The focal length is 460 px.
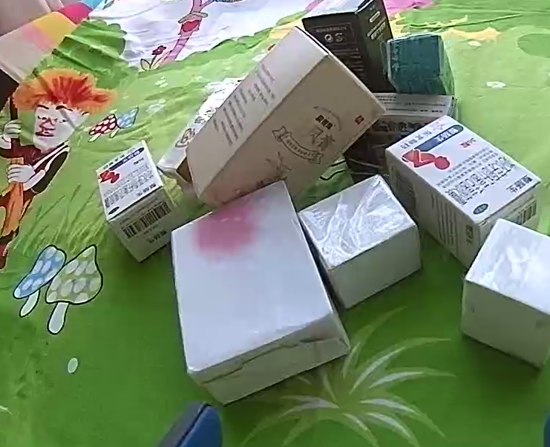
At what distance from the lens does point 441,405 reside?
0.17 metres

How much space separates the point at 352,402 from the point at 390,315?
0.04 meters

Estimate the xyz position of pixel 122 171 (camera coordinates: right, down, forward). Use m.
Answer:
(-0.101, -0.035, 0.287)

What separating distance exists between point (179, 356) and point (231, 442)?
0.06 metres

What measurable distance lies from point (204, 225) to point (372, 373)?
0.11m

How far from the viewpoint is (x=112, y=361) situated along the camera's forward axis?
0.24 meters

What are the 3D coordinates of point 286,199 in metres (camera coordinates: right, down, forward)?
(0.006, -0.012, 0.223)

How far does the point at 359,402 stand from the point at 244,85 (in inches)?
6.79

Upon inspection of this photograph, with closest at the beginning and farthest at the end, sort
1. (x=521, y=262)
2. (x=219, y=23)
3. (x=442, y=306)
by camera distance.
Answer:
(x=521, y=262) → (x=442, y=306) → (x=219, y=23)

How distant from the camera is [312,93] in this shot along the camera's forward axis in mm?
212

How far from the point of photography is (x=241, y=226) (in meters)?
0.22

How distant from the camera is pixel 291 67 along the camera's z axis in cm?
21.8

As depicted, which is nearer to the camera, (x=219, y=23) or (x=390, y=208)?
(x=390, y=208)

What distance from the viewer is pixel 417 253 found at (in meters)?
0.20

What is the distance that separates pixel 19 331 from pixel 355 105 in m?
0.27

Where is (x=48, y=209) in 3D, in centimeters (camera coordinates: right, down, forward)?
(-21.0, -1.8, 38.3)

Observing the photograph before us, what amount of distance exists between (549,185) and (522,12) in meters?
0.24

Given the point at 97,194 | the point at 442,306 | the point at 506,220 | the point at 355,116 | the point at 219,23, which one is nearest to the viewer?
the point at 506,220

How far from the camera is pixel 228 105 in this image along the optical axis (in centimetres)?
24.9

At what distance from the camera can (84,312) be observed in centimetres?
27.4

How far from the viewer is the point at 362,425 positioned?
17.3cm

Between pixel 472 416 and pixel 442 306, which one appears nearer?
pixel 472 416

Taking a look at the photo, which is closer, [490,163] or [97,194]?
[490,163]
